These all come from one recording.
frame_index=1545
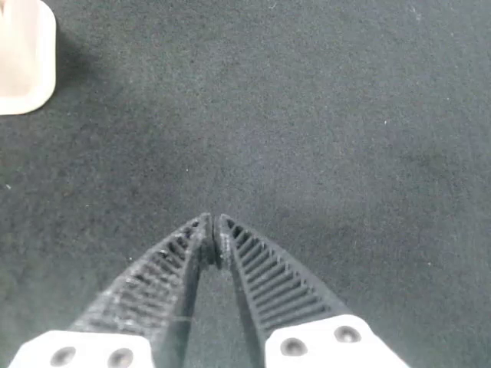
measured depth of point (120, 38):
21 cm
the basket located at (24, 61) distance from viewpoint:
17 cm
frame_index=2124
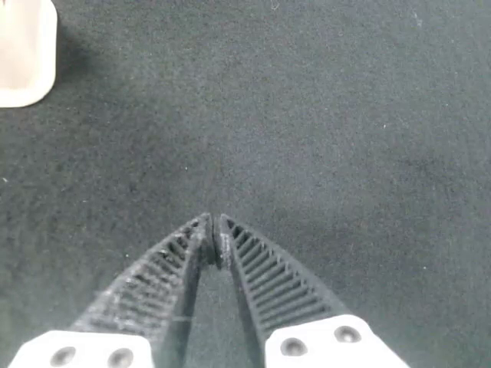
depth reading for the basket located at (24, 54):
17 cm
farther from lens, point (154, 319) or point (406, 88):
point (406, 88)
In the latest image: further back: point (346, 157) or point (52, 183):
point (346, 157)
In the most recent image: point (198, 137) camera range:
19 cm
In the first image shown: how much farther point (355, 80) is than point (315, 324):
14 cm
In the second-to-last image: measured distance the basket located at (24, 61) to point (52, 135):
4 cm
